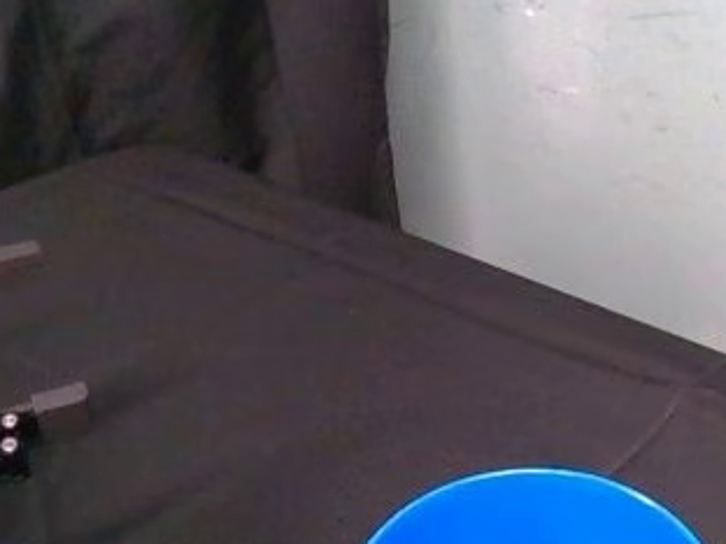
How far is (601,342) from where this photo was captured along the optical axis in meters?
0.487

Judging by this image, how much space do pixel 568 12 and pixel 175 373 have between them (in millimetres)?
473

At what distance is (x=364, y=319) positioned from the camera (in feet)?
1.783

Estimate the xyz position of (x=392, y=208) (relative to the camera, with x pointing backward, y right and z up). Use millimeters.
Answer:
(-881, 29, 59)

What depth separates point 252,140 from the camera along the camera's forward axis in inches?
34.68

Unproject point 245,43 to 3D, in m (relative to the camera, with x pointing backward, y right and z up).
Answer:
(-0.851, -0.101, 0.201)

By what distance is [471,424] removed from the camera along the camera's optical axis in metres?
0.445

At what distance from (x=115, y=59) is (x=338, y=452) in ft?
1.586

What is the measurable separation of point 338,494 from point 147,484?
0.310ft

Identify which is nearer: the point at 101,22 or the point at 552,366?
the point at 552,366

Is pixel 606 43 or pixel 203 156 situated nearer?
pixel 606 43

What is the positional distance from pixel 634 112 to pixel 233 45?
0.354m

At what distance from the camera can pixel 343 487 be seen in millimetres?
421

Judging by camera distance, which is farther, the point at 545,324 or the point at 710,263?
the point at 710,263

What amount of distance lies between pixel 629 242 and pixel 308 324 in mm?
402

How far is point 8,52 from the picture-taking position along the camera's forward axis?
76.5 centimetres

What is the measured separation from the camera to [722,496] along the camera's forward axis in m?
0.374

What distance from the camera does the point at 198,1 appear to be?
810mm

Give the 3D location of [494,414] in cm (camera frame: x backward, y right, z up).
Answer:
(-44.8, 6.5, -7.1)

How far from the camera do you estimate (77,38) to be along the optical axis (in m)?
0.784

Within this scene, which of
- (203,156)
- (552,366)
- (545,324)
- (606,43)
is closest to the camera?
(552,366)

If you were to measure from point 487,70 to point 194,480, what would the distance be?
57.3 centimetres

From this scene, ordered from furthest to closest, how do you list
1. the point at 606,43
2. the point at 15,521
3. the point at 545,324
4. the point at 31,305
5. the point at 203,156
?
the point at 203,156
the point at 606,43
the point at 31,305
the point at 545,324
the point at 15,521
